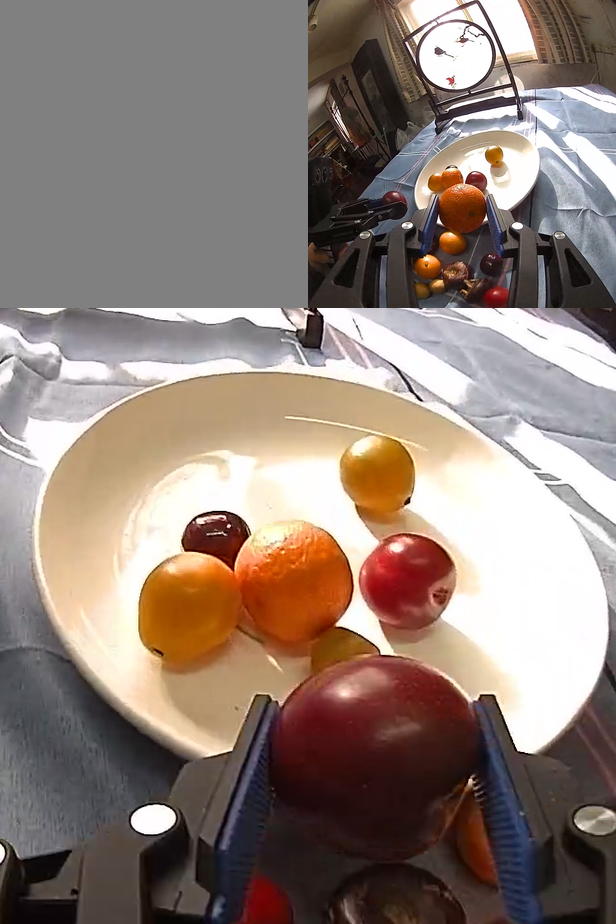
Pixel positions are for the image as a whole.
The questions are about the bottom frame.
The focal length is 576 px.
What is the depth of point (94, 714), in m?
0.173
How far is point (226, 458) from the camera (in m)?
0.293
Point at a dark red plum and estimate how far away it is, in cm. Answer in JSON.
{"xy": [375, 752], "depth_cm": 9.4}
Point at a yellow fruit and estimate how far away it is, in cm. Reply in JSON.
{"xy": [190, 607], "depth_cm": 18.8}
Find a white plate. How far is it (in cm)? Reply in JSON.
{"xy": [99, 481], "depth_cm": 23.7}
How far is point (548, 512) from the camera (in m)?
0.300
